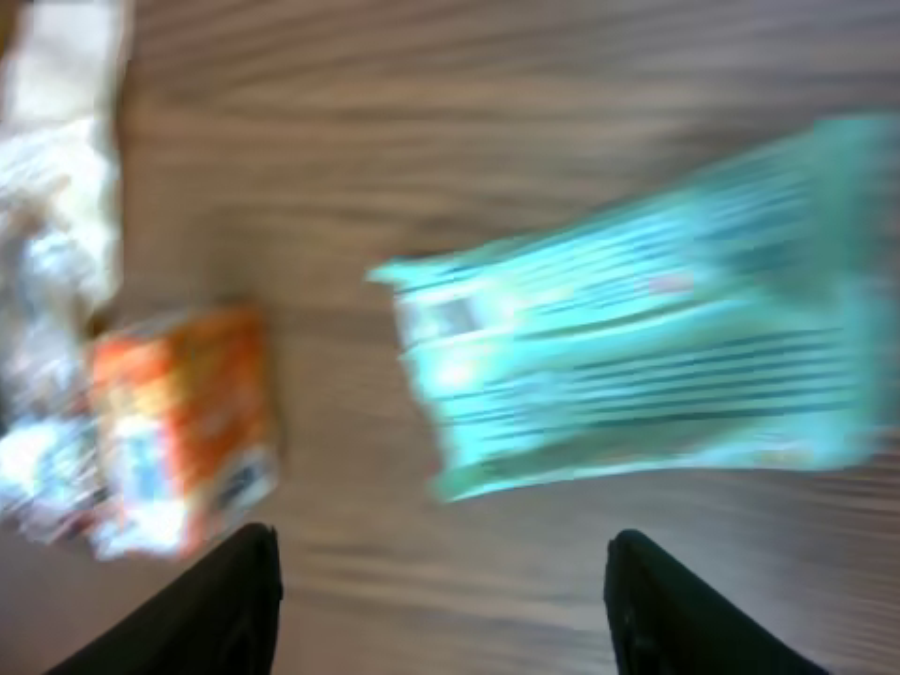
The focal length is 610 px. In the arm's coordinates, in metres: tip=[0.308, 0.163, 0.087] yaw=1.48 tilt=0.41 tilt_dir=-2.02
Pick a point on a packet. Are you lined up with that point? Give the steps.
Packet: at (668, 336)
Going straight down, the gripper lands at: (564, 379)
Offset right in the image ≈ 0.027 m
Offset up in the image ≈ 0.016 m
Image right, in the arm's axes = (cos(yaw), sin(yaw)) = (cos(1.48), sin(1.48)) = (0.091, 0.996)
Image up, in the arm's axes = (-sin(yaw), cos(yaw)) = (-0.996, 0.091)
Move = offset right * image right + offset up * image up = 0.027 * (0.091, 0.996) + 0.016 * (-0.996, 0.091) = (-0.013, 0.028) m
Target = tip + move = (0.308, 0.163) + (-0.013, 0.028) = (0.295, 0.191) m
Length of the move = sqrt((-0.013)^2 + 0.028^2) = 0.031 m
Lined up (within 0.02 m)? 0.031 >= 0.02, so no
